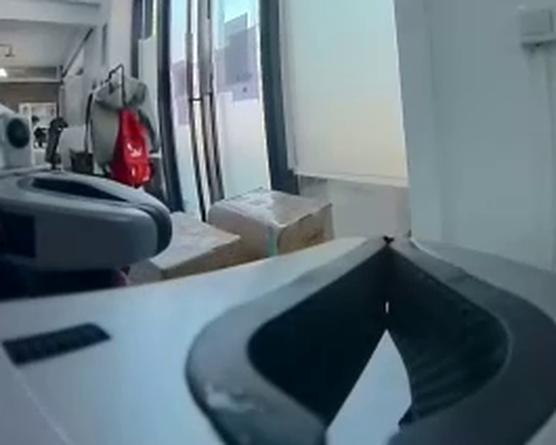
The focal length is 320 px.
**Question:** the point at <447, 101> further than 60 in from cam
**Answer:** no

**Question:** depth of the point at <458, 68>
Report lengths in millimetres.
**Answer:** roughly 609 mm

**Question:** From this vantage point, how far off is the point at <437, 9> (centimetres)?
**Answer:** roughly 58.9 cm

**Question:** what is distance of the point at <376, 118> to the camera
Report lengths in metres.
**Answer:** roughly 1.209 m

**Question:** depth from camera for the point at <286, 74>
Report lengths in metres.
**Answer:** roughly 1.544 m

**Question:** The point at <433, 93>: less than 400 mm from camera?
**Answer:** no

